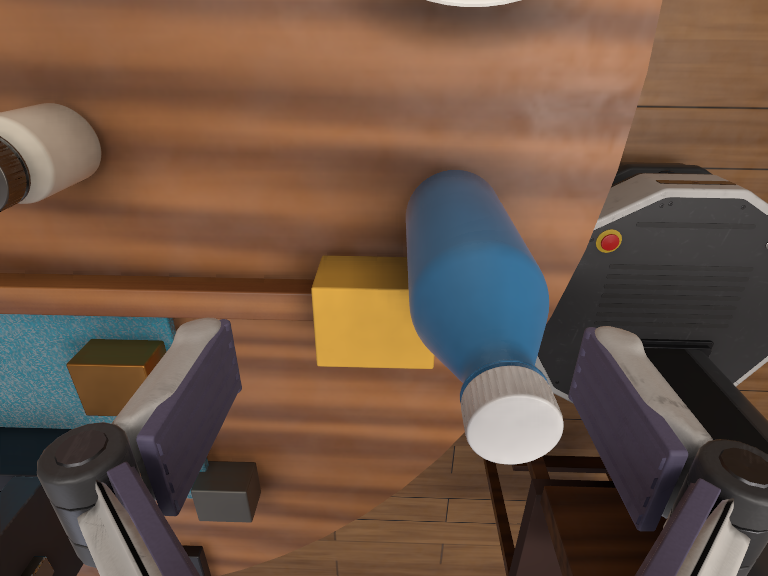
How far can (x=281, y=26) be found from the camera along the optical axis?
299 mm

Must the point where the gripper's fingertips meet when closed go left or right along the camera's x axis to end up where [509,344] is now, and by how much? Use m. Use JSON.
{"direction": "right", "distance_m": 0.044}

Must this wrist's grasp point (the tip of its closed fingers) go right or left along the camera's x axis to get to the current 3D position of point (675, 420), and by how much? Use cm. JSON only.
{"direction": "right", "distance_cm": 5.3}

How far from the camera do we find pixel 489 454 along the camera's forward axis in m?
0.170

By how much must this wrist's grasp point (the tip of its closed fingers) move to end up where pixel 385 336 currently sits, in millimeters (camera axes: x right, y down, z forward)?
(-5, 16, 211)

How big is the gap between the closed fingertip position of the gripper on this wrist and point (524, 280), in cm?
9.8

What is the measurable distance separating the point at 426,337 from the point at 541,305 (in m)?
0.055

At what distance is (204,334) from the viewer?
0.121m

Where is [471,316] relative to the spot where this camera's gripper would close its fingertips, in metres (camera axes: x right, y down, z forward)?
(0.031, -0.008, 0.062)

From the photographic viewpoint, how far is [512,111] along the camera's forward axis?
320 mm

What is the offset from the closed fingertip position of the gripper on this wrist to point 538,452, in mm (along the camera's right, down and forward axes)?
(49, 39, 34)

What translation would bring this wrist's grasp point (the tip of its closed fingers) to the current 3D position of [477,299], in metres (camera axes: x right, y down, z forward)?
(0.034, -0.015, 0.066)

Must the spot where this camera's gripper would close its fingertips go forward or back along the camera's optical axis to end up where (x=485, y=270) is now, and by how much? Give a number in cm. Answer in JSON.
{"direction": "forward", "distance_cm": 7.5}

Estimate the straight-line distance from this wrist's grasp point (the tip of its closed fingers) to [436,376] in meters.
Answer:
0.307

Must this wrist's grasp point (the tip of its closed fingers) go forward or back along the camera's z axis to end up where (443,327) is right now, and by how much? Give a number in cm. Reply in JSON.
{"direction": "forward", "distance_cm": 7.2}

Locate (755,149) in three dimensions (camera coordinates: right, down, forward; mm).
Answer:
(831, -310, 1051)

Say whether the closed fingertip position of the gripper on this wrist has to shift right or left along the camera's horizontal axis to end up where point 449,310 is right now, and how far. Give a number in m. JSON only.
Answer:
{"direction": "right", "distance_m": 0.023}

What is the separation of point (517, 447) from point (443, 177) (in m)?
0.204

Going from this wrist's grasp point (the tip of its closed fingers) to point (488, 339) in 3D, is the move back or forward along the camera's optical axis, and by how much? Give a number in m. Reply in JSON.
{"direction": "forward", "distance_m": 0.053}
